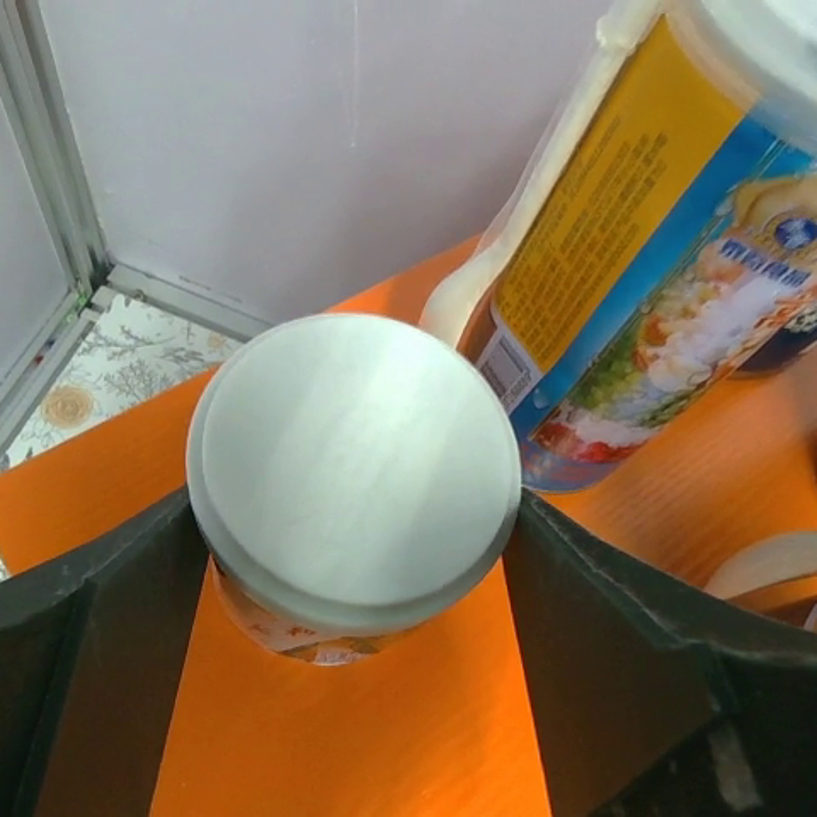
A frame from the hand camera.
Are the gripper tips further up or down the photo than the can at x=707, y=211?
down
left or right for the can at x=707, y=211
right
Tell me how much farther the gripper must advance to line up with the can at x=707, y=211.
roughly 1.7 centimeters
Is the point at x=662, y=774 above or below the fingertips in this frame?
below
